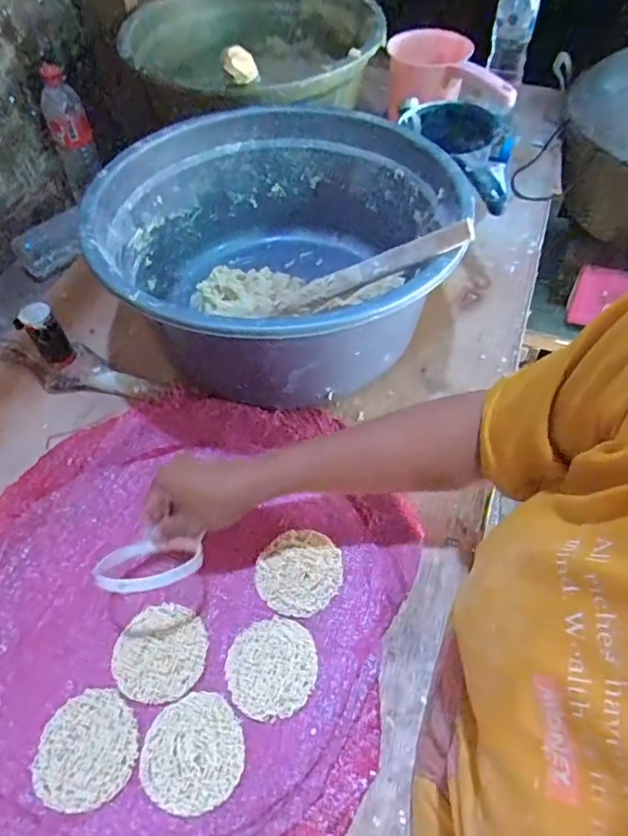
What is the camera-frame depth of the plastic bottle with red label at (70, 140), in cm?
92.9
